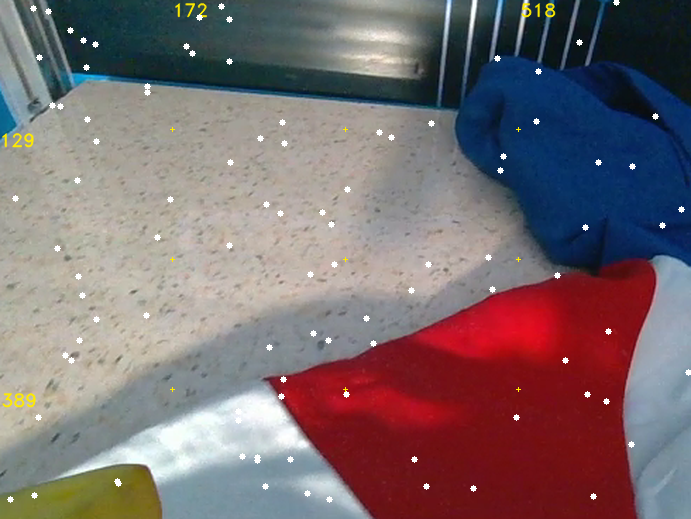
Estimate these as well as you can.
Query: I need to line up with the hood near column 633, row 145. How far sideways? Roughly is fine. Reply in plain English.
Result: Looks like 110 mm right.
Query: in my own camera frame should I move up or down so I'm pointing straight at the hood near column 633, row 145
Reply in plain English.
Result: Head up to aim at the hood near column 633, row 145.
